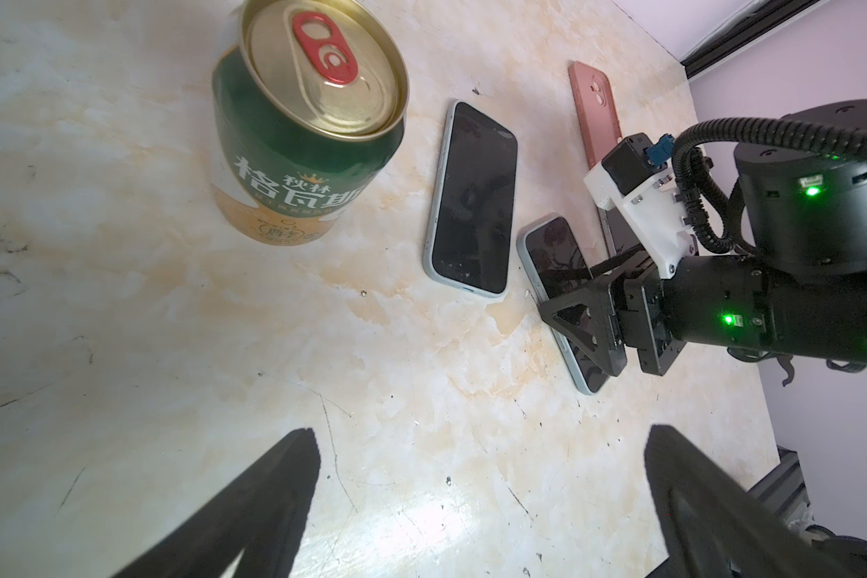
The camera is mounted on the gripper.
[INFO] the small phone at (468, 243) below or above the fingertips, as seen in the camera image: Above.
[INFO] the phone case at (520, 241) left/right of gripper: Right.
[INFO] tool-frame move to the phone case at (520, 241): Right: 41 mm, then down: 46 mm, then forward: 220 mm.
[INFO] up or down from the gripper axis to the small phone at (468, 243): Down.
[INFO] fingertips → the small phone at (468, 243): 182 mm.
